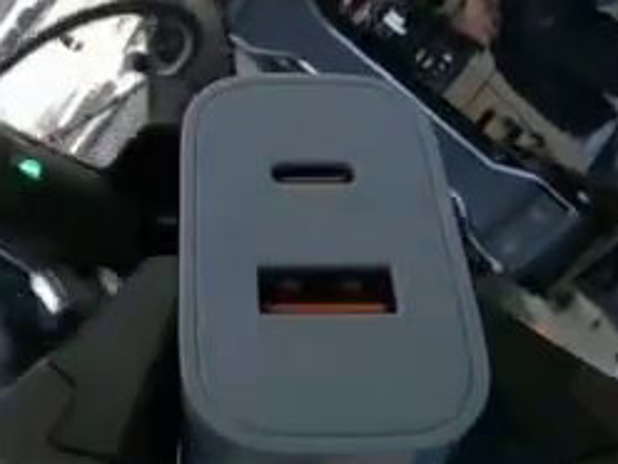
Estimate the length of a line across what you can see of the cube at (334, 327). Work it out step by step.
True span ≈ 2.7 cm
Edges: (179, 326), (481, 329)
Apparent span = √((481 - 179)² + (329 - 326)²) = 302 px
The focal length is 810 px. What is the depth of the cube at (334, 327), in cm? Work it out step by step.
Distance from the camera = focal length · true span / apparent span = 810 · 2.7 / 302 = 7.2 cm
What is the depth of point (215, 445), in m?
0.068
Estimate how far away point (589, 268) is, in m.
0.533
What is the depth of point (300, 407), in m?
0.068
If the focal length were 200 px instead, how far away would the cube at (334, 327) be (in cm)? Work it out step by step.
Distance from the camera = focal length · true span / apparent span = 200 · 2.7 / 302 = 1.8 cm
